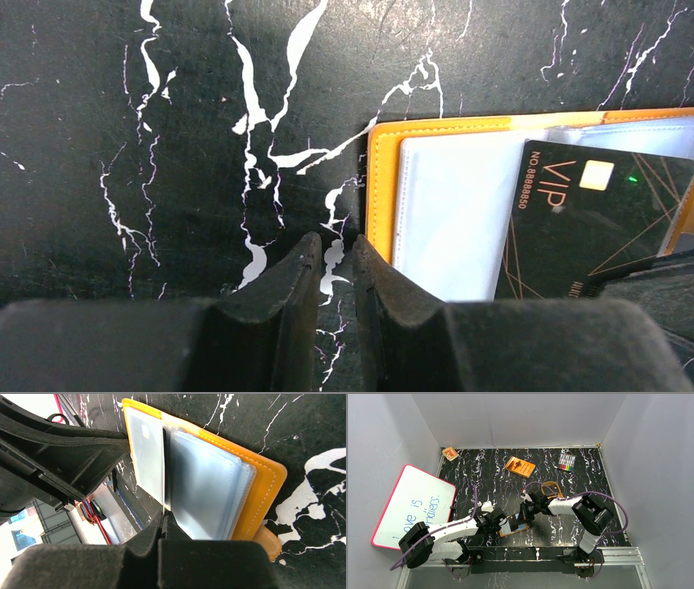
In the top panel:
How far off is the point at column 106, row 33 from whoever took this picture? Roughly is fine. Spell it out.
Eleven centimetres.
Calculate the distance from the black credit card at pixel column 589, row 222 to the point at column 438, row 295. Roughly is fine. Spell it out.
Seven centimetres.
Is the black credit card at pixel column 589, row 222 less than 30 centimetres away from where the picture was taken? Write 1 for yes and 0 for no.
1
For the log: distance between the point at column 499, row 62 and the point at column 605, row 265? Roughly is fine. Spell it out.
Nine centimetres.
